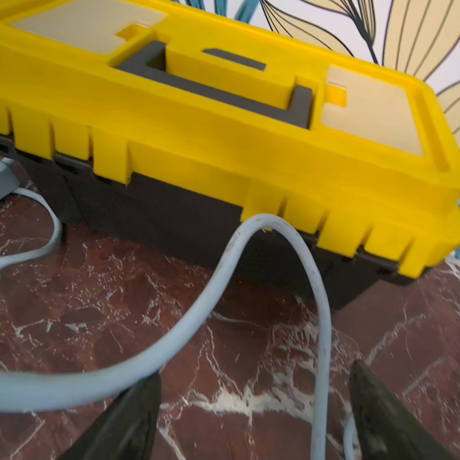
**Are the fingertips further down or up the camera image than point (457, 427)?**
up

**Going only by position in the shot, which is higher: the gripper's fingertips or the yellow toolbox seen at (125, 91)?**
the yellow toolbox seen at (125, 91)

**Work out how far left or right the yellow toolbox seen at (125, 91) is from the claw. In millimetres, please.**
left 75

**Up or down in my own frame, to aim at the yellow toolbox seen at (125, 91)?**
up

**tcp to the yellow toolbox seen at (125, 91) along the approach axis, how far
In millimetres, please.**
102

